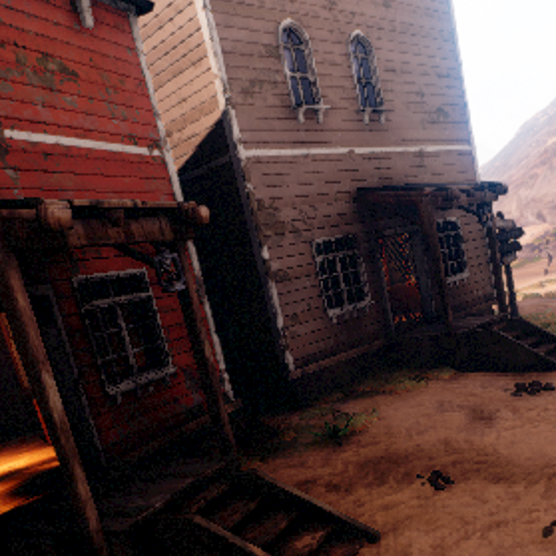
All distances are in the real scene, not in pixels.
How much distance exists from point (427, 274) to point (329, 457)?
7.82m

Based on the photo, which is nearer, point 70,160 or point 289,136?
point 70,160

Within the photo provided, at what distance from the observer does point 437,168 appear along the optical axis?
16.3m

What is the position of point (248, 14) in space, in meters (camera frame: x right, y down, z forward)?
(-0.43, -4.51, 12.90)

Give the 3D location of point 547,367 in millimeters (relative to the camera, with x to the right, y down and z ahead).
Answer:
(5196, 1721, 11761)

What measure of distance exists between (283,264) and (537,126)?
235 feet

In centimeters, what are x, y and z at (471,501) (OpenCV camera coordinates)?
(209, 239, 638)

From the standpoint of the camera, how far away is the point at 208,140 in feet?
41.7

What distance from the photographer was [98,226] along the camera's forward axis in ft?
19.7

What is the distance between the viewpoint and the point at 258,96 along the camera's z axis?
1276 centimetres

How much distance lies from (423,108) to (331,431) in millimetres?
10140

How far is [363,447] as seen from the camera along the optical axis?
8.62m

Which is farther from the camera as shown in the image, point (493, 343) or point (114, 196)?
point (493, 343)

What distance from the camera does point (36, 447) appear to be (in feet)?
35.4

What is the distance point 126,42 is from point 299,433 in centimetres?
632

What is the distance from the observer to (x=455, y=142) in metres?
17.0

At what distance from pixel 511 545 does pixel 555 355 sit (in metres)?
7.92

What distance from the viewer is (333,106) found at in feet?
46.2

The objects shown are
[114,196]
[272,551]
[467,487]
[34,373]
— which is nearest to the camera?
[34,373]

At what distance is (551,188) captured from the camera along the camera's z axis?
54.5 meters

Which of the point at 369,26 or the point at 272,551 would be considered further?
the point at 369,26

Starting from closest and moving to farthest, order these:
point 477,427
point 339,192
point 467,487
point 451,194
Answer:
point 467,487 → point 477,427 → point 451,194 → point 339,192

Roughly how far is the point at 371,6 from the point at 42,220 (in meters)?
12.1
